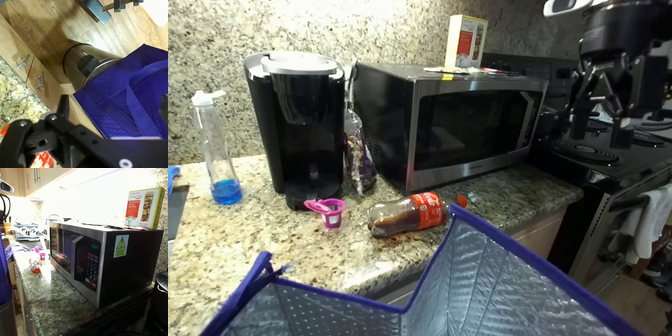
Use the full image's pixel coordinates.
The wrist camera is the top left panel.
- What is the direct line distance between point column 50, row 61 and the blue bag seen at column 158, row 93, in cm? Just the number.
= 92.3
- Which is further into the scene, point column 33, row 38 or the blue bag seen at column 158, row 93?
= point column 33, row 38
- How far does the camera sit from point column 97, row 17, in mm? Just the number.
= 1118
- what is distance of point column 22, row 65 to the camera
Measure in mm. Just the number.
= 568
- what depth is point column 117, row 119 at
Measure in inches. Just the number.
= 16.8
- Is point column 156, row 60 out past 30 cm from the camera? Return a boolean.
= True
